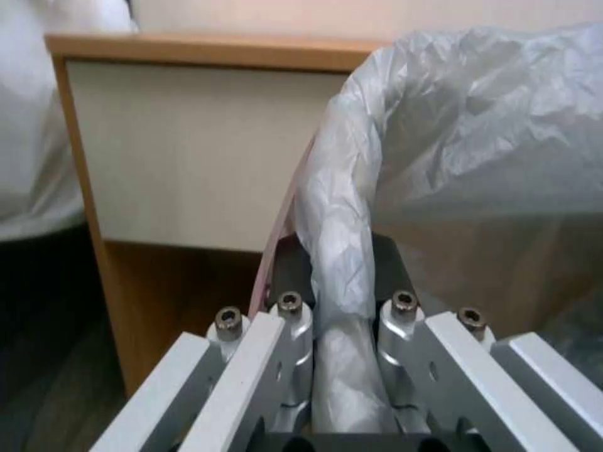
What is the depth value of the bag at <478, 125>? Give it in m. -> around 0.148 m
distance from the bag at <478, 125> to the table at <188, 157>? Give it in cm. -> around 25.7 cm
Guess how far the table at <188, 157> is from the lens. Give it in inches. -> around 12.2 in
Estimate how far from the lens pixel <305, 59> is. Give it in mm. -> around 259 mm
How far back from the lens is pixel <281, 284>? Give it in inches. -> around 4.3 in
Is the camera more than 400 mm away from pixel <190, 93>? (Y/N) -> N
